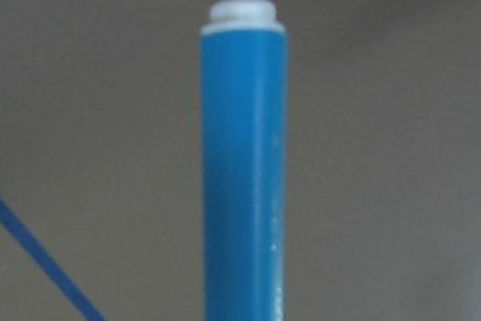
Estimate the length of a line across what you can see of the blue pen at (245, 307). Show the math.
Actual size ≈ 1.2 cm
Edge pixels: (206, 307), (281, 307)
Size in the image = 281 - 206 = 75 px
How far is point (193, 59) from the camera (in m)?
0.34
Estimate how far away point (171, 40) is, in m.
0.33
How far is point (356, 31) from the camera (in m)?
0.34
